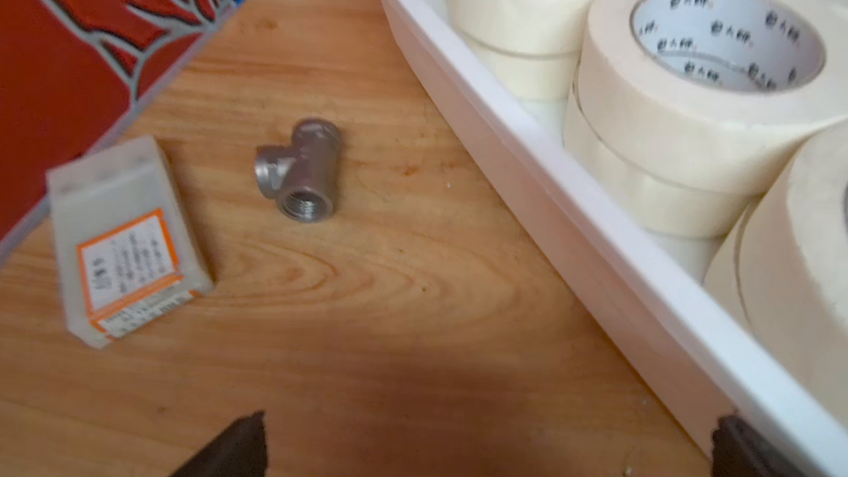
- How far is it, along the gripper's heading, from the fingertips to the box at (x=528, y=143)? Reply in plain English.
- About 2.4 inches along the axis.
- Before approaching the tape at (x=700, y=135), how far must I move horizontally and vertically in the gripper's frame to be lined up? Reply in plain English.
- Move 3.3 inches to the right and 1.0 inches up.
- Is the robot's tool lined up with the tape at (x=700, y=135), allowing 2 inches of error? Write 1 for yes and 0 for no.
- 0
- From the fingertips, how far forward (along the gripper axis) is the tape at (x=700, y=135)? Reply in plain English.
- 3.9 inches or so.
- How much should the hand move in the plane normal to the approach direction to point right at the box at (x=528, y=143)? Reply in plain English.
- In gripper coordinates, pointing the fingers straight at the box at (x=528, y=143) calls for a shift of 0.6 inches to the right and 1.5 inches up.
